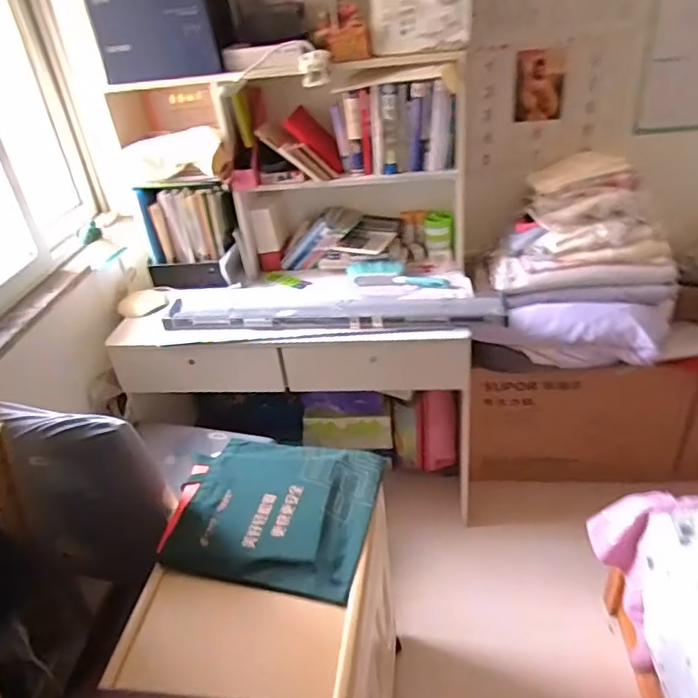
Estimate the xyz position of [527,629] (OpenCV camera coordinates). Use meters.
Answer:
(0.505, 0.793, 1.607)

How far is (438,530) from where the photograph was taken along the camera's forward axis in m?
1.729

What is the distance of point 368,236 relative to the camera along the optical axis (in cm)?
173.9

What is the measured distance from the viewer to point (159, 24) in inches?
58.57

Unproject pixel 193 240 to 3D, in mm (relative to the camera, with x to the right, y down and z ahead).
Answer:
(-477, -335, 1746)

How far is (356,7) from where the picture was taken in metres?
1.522

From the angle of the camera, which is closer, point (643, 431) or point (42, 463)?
point (42, 463)

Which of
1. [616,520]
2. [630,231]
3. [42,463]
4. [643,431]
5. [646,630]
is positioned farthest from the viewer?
[643,431]

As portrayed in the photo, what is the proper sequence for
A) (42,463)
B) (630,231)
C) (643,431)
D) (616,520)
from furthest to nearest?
(643,431)
(630,231)
(616,520)
(42,463)

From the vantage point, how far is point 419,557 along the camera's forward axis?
1.694 meters

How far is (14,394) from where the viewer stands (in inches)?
51.80

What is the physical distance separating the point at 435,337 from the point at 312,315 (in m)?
0.328

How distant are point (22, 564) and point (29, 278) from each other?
0.774 metres

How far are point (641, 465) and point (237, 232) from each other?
1.449 m

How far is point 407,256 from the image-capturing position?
1819 mm

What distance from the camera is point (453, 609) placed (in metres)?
1.641

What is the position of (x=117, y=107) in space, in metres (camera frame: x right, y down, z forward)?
(-0.671, -0.700, 1.646)

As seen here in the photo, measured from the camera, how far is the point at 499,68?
1.633 m

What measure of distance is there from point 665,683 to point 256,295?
4.544 feet

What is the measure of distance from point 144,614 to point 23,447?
1.285 ft

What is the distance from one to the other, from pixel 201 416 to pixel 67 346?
24.95 inches

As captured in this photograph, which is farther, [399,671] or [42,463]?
[399,671]

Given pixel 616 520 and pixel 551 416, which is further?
pixel 551 416
